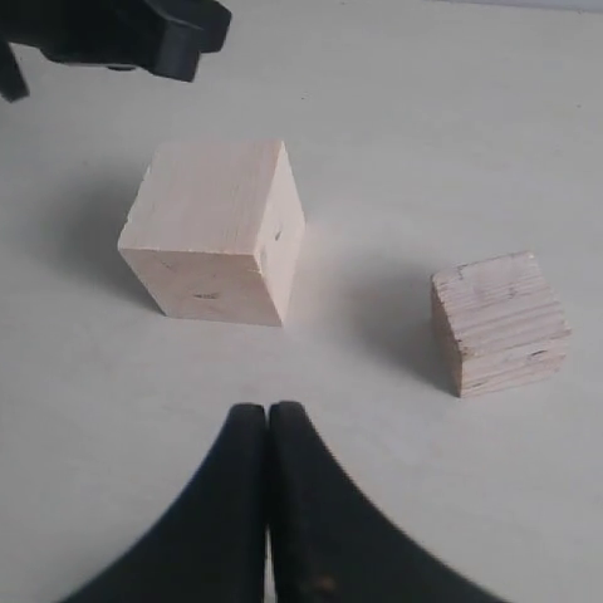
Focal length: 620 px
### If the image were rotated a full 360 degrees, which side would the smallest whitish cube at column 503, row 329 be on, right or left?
right

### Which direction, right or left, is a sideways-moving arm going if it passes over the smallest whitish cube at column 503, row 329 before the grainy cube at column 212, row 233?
left

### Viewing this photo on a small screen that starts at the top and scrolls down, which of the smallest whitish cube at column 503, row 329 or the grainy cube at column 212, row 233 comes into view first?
the grainy cube

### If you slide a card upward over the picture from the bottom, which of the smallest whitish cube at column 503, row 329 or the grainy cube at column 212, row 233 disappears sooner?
the smallest whitish cube

